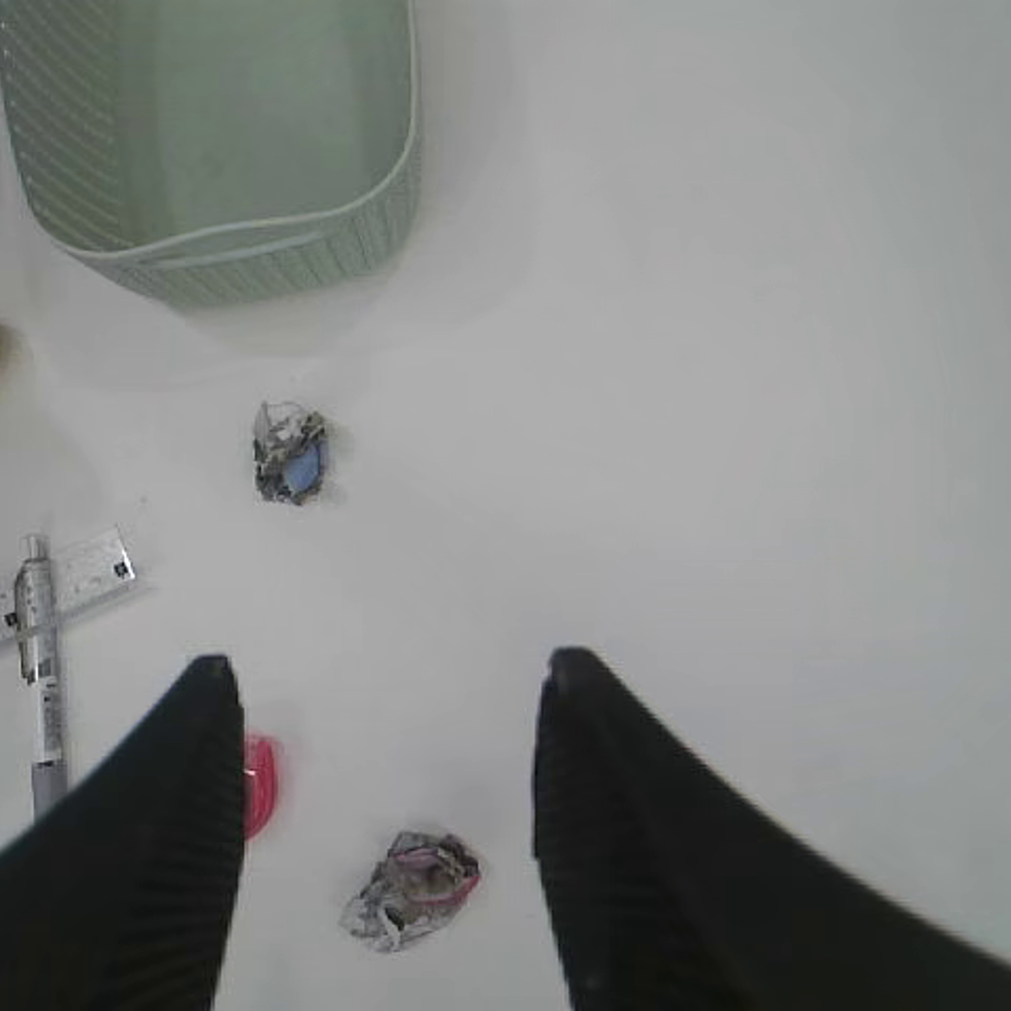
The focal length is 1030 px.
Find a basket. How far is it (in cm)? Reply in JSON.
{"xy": [215, 152], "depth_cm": 47.5}
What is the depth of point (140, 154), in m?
0.476
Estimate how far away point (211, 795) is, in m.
0.100
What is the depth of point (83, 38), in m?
0.460
